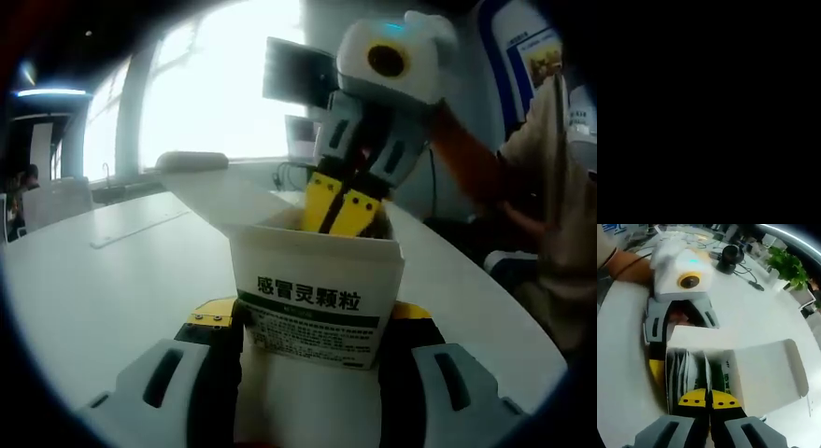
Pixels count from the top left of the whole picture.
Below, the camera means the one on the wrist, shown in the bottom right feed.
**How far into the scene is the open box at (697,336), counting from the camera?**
It's roughly 4.3 in from the lens.

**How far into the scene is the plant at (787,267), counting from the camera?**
It's roughly 16.6 in from the lens.

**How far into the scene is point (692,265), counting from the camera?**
It's roughly 3.9 in from the lens.

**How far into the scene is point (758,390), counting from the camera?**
It's roughly 3.9 in from the lens.

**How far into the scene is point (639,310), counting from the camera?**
It's roughly 7.4 in from the lens.

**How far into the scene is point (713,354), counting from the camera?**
It's roughly 4.9 in from the lens.

